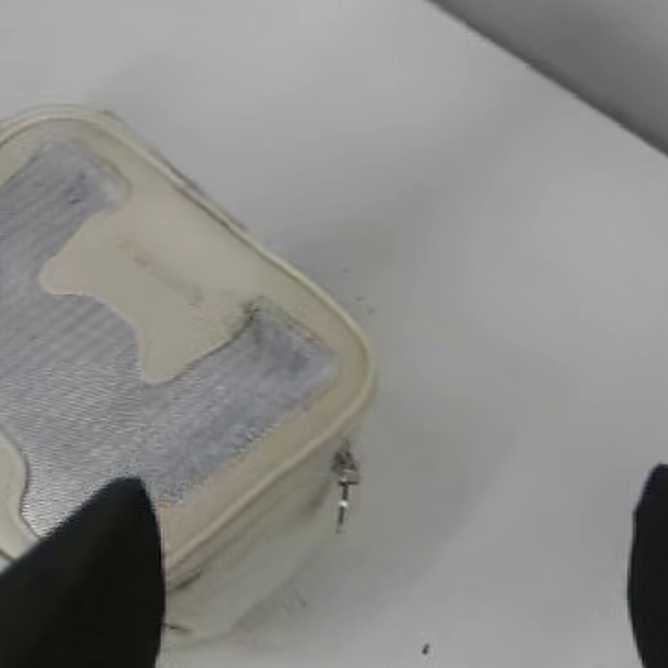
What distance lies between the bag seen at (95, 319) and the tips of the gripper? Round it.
I'd put it at 0.24 m.
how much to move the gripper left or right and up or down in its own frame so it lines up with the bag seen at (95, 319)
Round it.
It's 0.11 m left and 0.05 m down in the gripper's frame.
